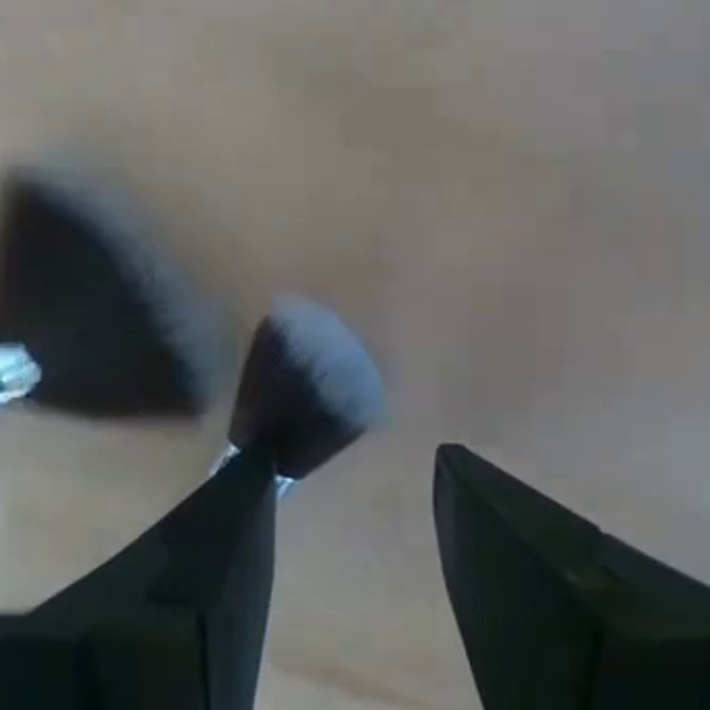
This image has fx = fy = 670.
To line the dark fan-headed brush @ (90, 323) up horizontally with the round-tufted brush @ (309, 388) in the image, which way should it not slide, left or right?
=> left
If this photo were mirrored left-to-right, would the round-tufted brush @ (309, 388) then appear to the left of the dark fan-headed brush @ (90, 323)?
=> yes
